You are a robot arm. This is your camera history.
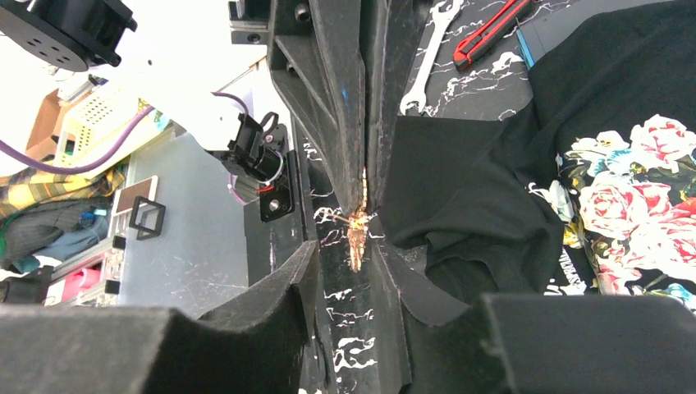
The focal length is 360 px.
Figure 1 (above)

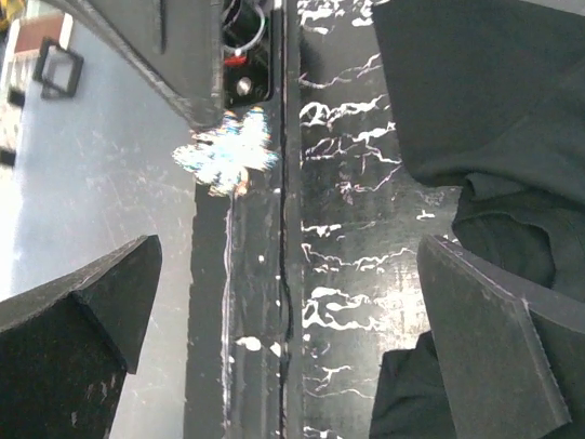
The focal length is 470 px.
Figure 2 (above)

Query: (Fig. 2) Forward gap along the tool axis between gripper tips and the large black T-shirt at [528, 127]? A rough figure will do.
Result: approximately 9 in
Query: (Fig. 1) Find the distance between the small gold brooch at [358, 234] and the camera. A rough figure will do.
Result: approximately 6 in
